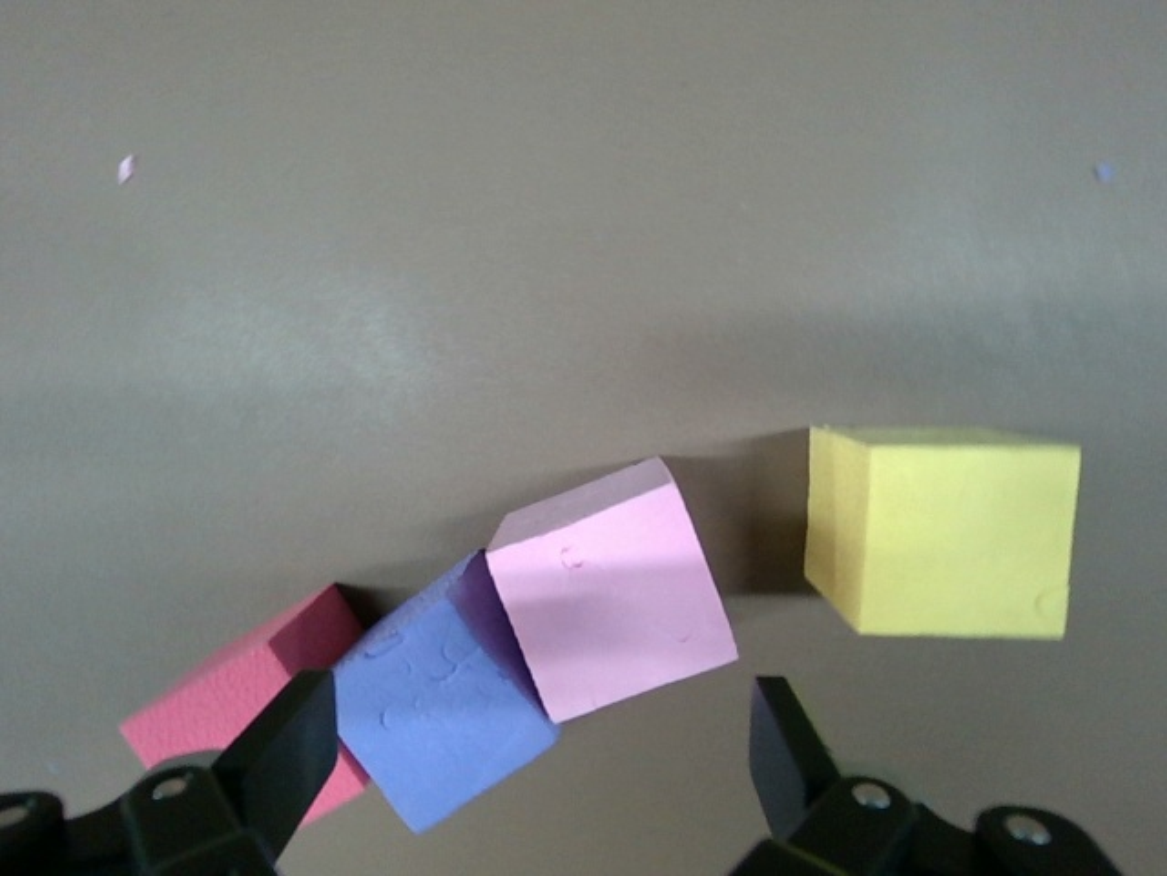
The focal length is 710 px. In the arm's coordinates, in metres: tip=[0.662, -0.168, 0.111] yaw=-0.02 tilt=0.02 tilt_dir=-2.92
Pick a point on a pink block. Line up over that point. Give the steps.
Pink block: pixel (609, 597)
Going straight down, the gripper lands at: (559, 628)
Error right in the picture: about 0.016 m
Error up in the picture: about 0.010 m
Picture right, in the arm's axes = (cos(yaw), sin(yaw)) = (cos(-0.02), sin(-0.02)) = (1.000, -0.020)
Picture up, in the arm's axes = (-sin(yaw), cos(yaw)) = (0.020, 1.000)
Move = error right * picture right + error up * picture up = 0.016 * (1.000, -0.020) + 0.010 * (0.020, 1.000) = (0.016, 0.010) m
New position = tip + move = (0.662, -0.168) + (0.016, 0.010) = (0.678, -0.158) m
Length of the move = sqrt(0.016^2 + 0.010^2) = 0.019 m
Lined up already (within 0.02 m)? 0.019 < 0.02, so yes
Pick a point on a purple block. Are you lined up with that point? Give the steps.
Purple block: pixel (440, 712)
Going straight down, the gripper lands at: (559, 628)
Error right in the picture: about -0.039 m
Error up in the picture: about -0.028 m
Picture right, in the arm's axes = (cos(yaw), sin(yaw)) = (cos(-0.02), sin(-0.02)) = (1.000, -0.020)
Picture up, in the arm's axes = (-sin(yaw), cos(yaw)) = (0.020, 1.000)
Move = error right * picture right + error up * picture up = -0.039 * (1.000, -0.020) + (-0.028) * (0.020, 1.000) = (-0.040, -0.027) m
New position = tip + move = (0.662, -0.168) + (-0.040, -0.027) = (0.622, -0.195) m
Length of the move = sqrt((-0.040)^2 + (-0.027)^2) = 0.048 m
Lined up (within 0.02 m)? 0.048 >= 0.02, so no
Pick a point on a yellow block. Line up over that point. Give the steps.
Yellow block: pixel (938, 528)
Going straight down, the gripper lands at: (559, 628)
Error right in the picture: about 0.115 m
Error up in the picture: about 0.031 m
Picture right, in the arm's axes = (cos(yaw), sin(yaw)) = (cos(-0.02), sin(-0.02)) = (1.000, -0.020)
Picture up, in the arm's axes = (-sin(yaw), cos(yaw)) = (0.020, 1.000)
Move = error right * picture right + error up * picture up = 0.115 * (1.000, -0.020) + 0.031 * (0.020, 1.000) = (0.116, 0.029) m
New position = tip + move = (0.662, -0.168) + (0.116, 0.029) = (0.778, -0.139) m
Length of the move = sqrt(0.116^2 + 0.029^2) = 0.120 m
Lined up already (within 0.02 m)? 0.120 >= 0.02, so no
